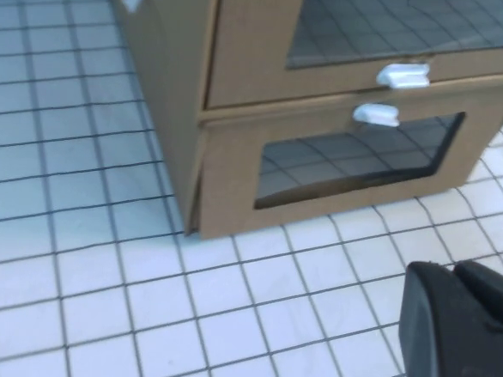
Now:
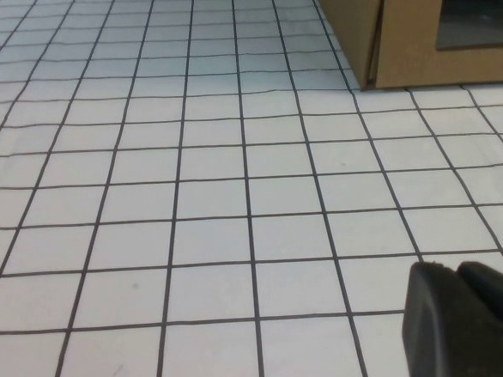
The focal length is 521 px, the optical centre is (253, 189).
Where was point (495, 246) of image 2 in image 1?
out of view
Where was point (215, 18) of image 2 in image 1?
[11, 99]
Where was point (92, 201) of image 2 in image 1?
out of view
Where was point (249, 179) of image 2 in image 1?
out of view
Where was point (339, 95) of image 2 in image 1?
[162, 247]
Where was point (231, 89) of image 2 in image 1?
[42, 245]
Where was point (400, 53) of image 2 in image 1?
[221, 214]
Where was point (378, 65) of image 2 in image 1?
[200, 224]
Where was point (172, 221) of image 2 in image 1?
out of view
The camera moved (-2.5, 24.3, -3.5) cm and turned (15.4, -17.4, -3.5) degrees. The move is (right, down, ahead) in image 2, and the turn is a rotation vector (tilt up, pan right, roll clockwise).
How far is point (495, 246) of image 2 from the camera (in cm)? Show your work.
In image 1: out of view, so can't triangulate
Estimated depth ≈ 30.6 cm
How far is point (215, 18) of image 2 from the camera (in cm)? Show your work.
In image 1: (11, 99)
Lens distortion: small
Corrected for the turn = (11, 99) rotated by (-15.4, 17.4, 3.5) degrees = (188, 234)
Disparity in y = 234 - 18 = 216 px
Pixels from centre = 234 - 189 = 45 px
Depth = (focal length · move down - pixels from centre · move ahead) / disparity = (521 · 24.3 - 45 · (-3.5)) / 216 = (12660.3 - (-157.5)) / 216 = 12817.8 / 216 = 59.3 cm
